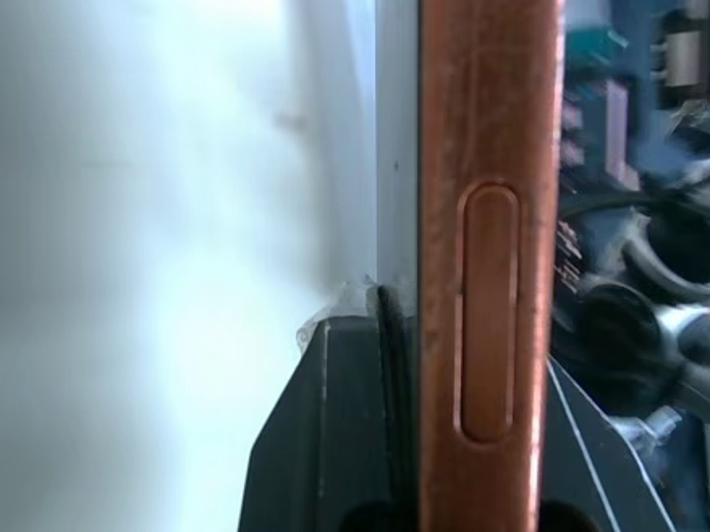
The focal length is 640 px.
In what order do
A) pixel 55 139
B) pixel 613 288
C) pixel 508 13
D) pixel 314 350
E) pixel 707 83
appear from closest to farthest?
pixel 508 13
pixel 314 350
pixel 55 139
pixel 707 83
pixel 613 288

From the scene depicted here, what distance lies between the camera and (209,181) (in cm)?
17.5

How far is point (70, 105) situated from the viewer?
131mm

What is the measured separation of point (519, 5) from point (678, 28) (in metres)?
0.249

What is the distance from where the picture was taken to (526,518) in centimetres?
5.8

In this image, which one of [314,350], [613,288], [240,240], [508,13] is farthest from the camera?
[613,288]

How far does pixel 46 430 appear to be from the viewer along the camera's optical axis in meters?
0.126

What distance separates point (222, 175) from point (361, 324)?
0.113m

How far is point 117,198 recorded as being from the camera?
143 mm

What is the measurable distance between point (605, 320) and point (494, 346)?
0.356 metres

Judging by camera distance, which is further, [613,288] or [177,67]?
[613,288]

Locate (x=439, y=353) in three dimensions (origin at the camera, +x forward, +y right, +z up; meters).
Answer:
(0.057, 0.007, -0.008)

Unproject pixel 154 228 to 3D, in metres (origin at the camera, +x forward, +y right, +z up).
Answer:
(0.155, -0.049, 0.009)

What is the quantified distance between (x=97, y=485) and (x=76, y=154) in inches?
2.85

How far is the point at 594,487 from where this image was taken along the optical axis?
0.213 feet

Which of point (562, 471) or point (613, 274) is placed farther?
point (613, 274)

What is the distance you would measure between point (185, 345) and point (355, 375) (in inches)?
4.12

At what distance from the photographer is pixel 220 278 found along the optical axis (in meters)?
0.181

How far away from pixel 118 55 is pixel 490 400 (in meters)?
0.123

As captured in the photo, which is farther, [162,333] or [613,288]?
[613,288]

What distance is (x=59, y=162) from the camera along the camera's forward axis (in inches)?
5.06

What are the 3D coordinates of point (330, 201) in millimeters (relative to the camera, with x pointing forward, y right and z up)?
(240, -9, 24)

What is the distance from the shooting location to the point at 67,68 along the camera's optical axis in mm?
130
